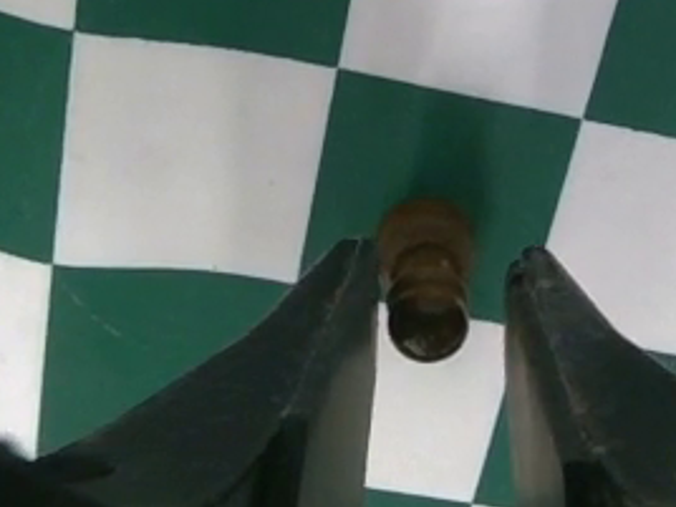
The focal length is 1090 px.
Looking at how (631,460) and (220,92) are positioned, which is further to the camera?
(220,92)

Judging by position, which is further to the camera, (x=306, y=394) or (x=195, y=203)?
(x=195, y=203)

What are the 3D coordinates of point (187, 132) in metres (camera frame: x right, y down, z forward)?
(-0.022, -0.018, 0.164)

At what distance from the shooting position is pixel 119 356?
184 mm

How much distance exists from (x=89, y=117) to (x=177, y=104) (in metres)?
0.013

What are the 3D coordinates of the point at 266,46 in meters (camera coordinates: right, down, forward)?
(-0.010, -0.030, 0.157)

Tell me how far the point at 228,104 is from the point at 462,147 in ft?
0.115

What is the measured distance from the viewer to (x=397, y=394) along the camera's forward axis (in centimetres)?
18.5

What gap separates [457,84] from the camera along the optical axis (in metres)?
0.157

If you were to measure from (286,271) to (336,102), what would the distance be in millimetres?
30

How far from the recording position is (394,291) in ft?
0.503

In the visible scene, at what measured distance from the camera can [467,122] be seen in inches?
6.31

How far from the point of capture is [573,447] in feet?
0.255

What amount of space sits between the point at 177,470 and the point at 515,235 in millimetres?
102

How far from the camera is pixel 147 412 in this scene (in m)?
0.091

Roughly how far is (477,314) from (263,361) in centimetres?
8.1

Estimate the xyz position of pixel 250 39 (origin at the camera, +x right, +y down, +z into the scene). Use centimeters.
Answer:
(-1.2, -3.1, 15.6)

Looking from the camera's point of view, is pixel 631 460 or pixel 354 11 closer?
pixel 631 460

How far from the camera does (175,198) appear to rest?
0.556 ft

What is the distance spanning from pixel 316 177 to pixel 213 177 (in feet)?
0.051

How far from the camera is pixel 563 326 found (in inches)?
4.19
